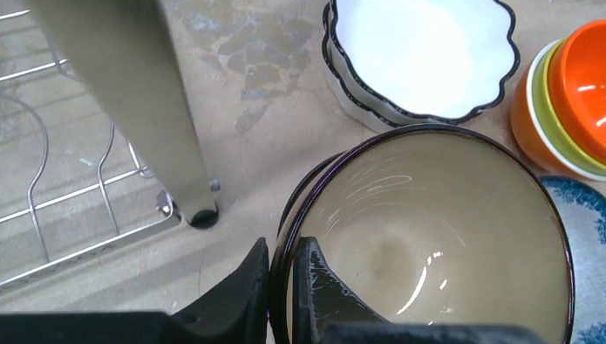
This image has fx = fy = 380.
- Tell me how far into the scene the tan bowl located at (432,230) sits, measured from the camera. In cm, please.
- Somewhere near 18.4 cm.
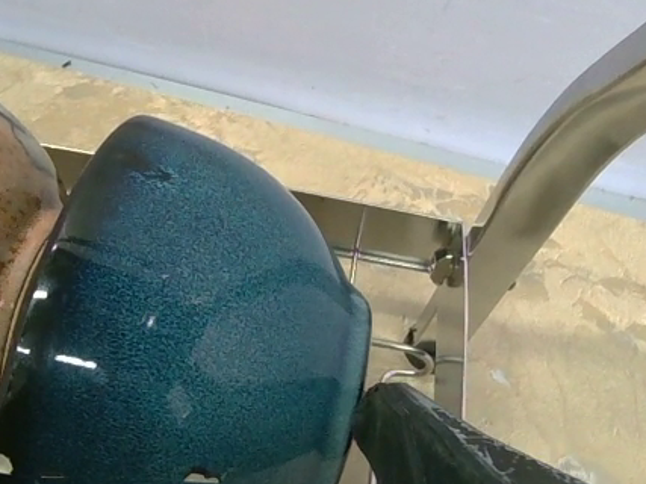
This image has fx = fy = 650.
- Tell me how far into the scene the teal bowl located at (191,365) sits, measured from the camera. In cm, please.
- Somewhere near 10.5 cm.
